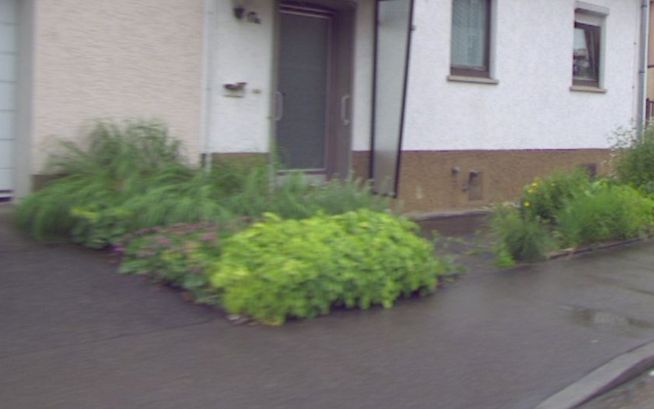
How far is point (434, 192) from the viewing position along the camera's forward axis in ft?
34.7

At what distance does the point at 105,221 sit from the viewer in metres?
6.39

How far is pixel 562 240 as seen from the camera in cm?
806

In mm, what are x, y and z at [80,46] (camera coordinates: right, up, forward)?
(-2322, 1451, 7483)

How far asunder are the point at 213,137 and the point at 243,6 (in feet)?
4.58

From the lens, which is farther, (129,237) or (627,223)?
(627,223)

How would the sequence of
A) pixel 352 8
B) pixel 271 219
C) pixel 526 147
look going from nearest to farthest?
pixel 271 219 < pixel 352 8 < pixel 526 147

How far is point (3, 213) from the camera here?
698 cm

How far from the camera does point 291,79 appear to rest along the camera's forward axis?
9.18 metres

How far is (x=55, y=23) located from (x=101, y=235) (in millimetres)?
2198

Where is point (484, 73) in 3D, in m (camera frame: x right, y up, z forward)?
(2.30, 1.85, 11.09)

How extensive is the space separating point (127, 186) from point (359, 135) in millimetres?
3769

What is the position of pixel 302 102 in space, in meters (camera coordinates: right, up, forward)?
(-0.28, 1.20, 9.37)

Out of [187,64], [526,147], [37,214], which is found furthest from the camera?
[526,147]

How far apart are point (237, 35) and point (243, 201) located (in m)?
2.55

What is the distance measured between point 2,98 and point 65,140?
0.73 metres

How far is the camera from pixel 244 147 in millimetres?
8683

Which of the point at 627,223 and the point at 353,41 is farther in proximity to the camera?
the point at 353,41

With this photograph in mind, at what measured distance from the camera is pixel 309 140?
32.2 feet

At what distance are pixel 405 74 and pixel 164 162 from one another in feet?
12.3

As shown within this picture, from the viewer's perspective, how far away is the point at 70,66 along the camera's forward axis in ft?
24.4

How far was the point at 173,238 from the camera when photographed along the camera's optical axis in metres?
5.85

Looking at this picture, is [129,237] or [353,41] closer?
[129,237]
